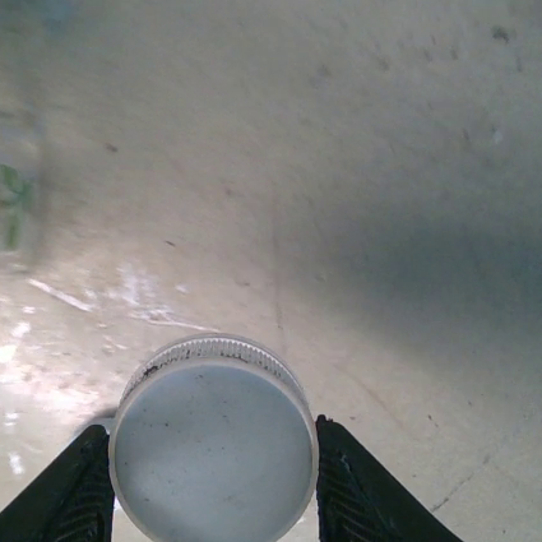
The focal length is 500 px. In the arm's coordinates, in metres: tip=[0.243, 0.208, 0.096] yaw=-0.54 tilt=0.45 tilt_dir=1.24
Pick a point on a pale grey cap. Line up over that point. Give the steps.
Pale grey cap: pixel (212, 461)
Spot straight below the gripper: (214, 449)
Offset right in the image: about 0.000 m
Offset up in the image: about 0.000 m
Image right, in the arm's axes = (cos(yaw), sin(yaw)) = (cos(-0.54), sin(-0.54)) = (0.858, -0.514)
Image up, in the arm's axes = (-sin(yaw), cos(yaw)) = (0.514, 0.858)
Move = offset right * image right + offset up * image up = 0.000 * (0.858, -0.514) + 0.000 * (0.514, 0.858) = (0.000, 0.000) m
Target = tip + move = (0.243, 0.208) + (0.000, 0.000) = (0.243, 0.208) m
Distance to move = sqrt(0.000^2 + 0.000^2) = 0.000 m
Lined up already (within 0.02 m)? 0.000 < 0.02, so yes
